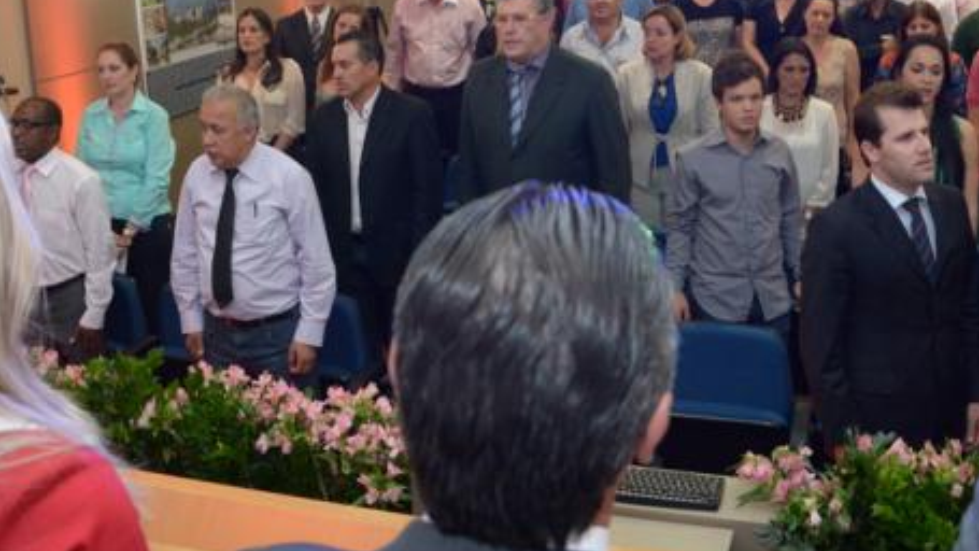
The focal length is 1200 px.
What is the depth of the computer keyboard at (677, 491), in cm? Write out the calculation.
Edge pixels: (620, 483), (724, 493)
True span ≈ 21.9 cm
Span in pixels = √((724 - 620)² + (493 - 483)²) = 104 px
Depth = focal length × true span / span in pixels = 1200 × 21.9 / 104 = 252.7 cm
